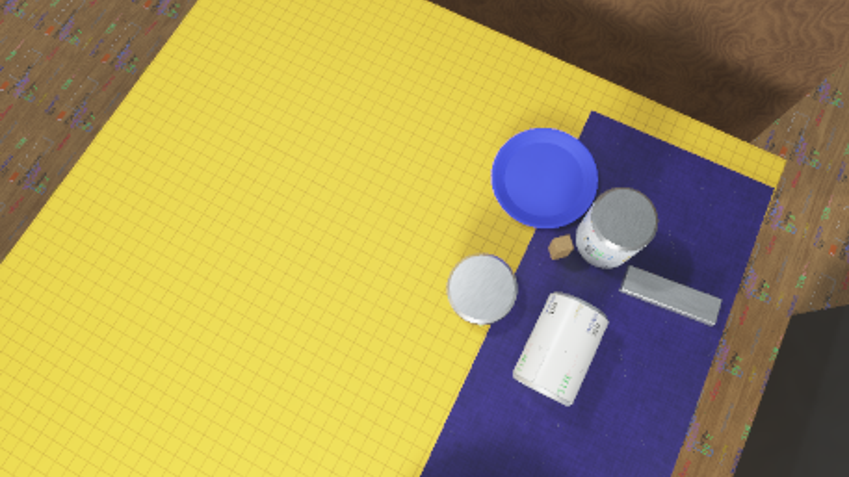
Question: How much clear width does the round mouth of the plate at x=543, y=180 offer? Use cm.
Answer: 13.1 cm

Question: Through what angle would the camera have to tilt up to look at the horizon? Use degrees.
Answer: 76°

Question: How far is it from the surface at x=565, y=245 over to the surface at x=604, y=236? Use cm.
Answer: 6.6 cm

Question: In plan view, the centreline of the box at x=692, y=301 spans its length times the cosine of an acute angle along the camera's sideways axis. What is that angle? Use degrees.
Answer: 23°

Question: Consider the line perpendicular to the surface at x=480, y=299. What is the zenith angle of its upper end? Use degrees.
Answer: 0°

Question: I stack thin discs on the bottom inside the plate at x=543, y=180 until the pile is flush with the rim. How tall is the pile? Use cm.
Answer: 0.8 cm

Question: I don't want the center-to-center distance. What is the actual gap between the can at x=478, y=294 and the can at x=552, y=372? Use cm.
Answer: 3.4 cm

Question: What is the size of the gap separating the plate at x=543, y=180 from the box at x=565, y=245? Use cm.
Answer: 2.1 cm

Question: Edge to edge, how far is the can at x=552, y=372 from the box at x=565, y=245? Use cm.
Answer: 4.6 cm

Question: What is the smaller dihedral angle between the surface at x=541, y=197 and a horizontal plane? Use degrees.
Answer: 0°

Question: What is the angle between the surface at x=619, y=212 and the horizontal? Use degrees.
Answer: 0°

